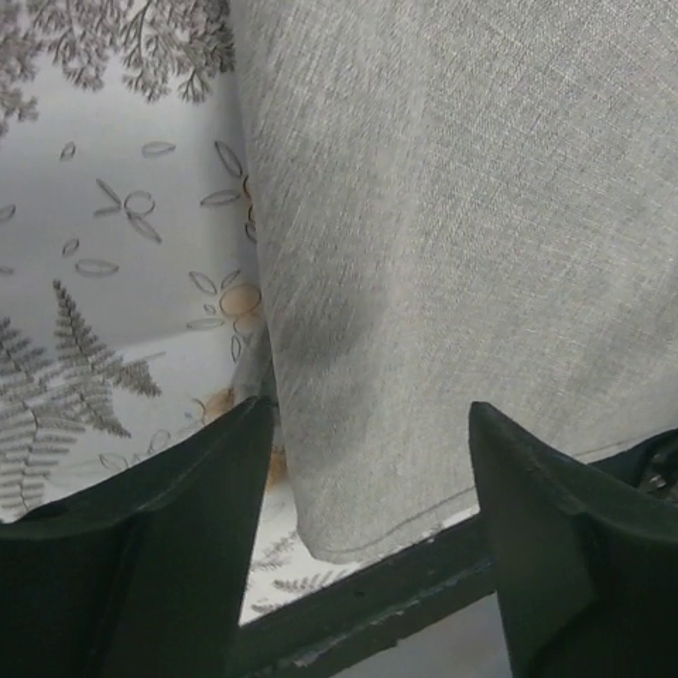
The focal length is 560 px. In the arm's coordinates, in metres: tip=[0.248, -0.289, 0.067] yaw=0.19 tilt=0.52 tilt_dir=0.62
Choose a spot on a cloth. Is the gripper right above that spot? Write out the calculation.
Cloth: pixel (548, 211)
Where the gripper would land: (303, 320)
Error right in the image ~ 0.097 m
Error up in the image ~ 0.019 m
Image right, in the arm's axes = (cos(yaw), sin(yaw)) = (cos(0.19), sin(0.19)) = (0.982, 0.189)
Image up, in the arm's axes = (-sin(yaw), cos(yaw)) = (-0.189, 0.982)
Move = error right * image right + error up * image up = 0.097 * (0.982, 0.189) + 0.019 * (-0.189, 0.982) = (0.092, 0.037) m
New position = tip + move = (0.248, -0.289) + (0.092, 0.037) = (0.340, -0.252) m
Distance to move = sqrt(0.092**2 + 0.037**2) = 0.099 m
Lined up (within 0.02 m)? 0.099 >= 0.02, so no
